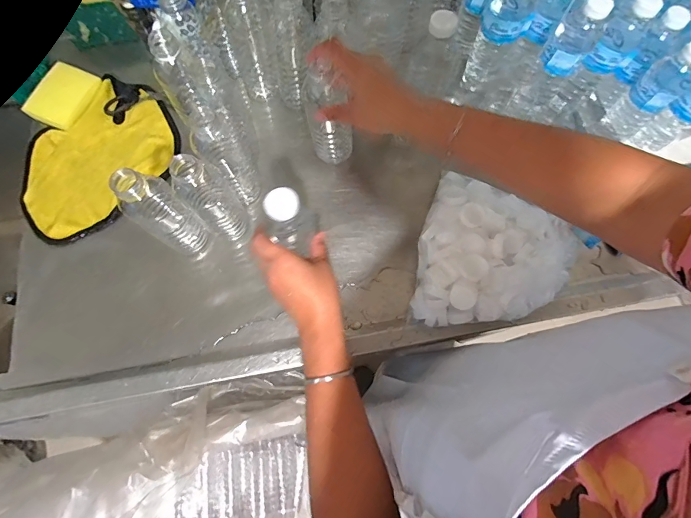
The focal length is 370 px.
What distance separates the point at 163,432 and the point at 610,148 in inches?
28.78

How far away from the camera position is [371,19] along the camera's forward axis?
0.48m

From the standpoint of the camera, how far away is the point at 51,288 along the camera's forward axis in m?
0.50

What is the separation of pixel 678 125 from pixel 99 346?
2.878ft

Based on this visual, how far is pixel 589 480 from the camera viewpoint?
184 millimetres

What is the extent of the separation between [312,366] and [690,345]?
11.57 inches

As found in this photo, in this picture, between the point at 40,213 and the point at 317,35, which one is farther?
the point at 40,213

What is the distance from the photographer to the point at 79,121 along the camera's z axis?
1.880 feet

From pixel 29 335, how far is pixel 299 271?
35.7 centimetres

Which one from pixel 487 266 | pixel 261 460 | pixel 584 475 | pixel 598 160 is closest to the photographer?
pixel 584 475

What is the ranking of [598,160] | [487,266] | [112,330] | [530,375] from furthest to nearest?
[112,330] > [487,266] > [598,160] > [530,375]

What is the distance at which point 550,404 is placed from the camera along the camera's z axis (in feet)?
0.73

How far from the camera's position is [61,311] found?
489 millimetres

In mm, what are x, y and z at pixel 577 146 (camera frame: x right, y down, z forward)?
(203, -98, 327)

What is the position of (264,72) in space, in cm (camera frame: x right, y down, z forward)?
(-11.9, -27.6, 55.2)

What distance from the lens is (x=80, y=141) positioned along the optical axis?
1.857 feet

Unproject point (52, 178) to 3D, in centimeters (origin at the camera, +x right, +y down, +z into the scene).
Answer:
(-42.8, -11.8, 54.6)

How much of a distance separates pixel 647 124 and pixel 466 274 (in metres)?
0.41

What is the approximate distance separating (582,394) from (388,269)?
32.0 cm

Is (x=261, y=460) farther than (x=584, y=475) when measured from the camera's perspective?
Yes

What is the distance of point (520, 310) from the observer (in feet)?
1.52

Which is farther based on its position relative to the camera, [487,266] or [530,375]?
[487,266]

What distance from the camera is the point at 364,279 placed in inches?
20.38
